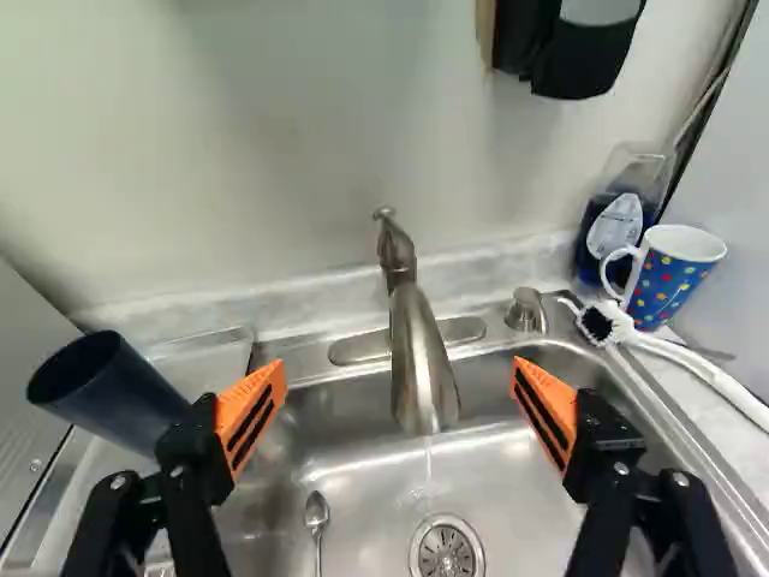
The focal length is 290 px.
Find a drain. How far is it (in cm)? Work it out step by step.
Position in the image: (447, 549)
Edges: (411, 545), (481, 545)
Apparent size = 481 - 411 = 70 px
Physical size ≈ 10.9 cm
Depth = focal length · physical size / apparent size = 290 · 10.9 / 70 = 45.2 cm
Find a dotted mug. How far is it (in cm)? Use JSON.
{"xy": [675, 280], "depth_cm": 36.7}
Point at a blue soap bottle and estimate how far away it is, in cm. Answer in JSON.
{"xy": [597, 221], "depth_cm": 43.2}
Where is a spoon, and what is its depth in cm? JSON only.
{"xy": [319, 516], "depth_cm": 47.5}
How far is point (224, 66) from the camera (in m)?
0.306
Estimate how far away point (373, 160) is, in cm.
39.1
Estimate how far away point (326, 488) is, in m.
0.505
